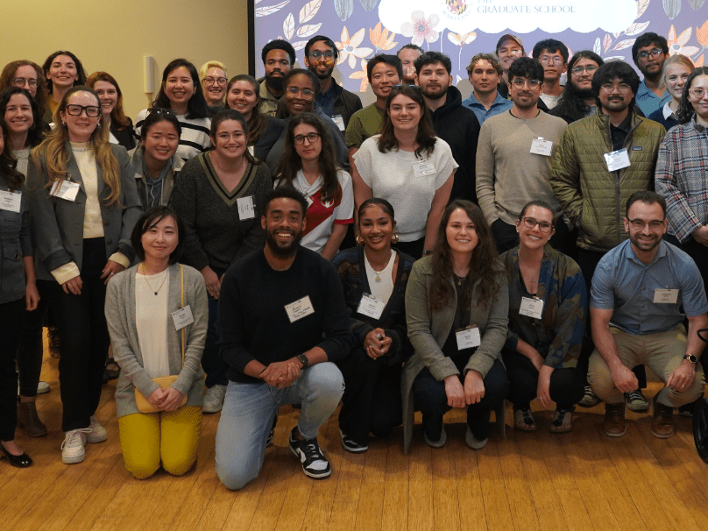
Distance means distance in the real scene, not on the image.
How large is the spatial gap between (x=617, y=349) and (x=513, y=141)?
3.88ft

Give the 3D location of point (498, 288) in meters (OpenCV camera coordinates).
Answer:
(0.63, 0.10, 3.46)

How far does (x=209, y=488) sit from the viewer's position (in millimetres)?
3140

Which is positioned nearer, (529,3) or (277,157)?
(277,157)

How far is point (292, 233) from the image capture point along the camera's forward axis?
323 centimetres

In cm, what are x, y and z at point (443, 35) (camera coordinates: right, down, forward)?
(74, -189, 660)

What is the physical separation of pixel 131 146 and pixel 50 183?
3.72ft

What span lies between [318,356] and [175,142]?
1293 mm

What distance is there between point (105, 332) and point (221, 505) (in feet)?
3.47

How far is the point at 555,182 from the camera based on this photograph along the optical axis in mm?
3942

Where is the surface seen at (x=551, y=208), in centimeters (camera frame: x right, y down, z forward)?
(98, -28, 391)

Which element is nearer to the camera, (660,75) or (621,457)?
(621,457)

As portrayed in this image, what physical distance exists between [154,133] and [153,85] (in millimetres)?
3604

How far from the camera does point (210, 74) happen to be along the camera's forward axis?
14.6ft

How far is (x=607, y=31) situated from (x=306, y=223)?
3914 mm

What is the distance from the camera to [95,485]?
10.5 feet

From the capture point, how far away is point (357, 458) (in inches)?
134

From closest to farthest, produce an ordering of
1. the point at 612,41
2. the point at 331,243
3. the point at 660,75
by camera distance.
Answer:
the point at 331,243 → the point at 660,75 → the point at 612,41

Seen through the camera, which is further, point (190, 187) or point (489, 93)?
point (489, 93)

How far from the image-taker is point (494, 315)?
3.47 metres

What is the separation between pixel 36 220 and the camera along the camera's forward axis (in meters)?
3.43

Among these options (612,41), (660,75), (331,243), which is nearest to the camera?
(331,243)

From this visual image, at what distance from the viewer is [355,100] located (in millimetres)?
5011
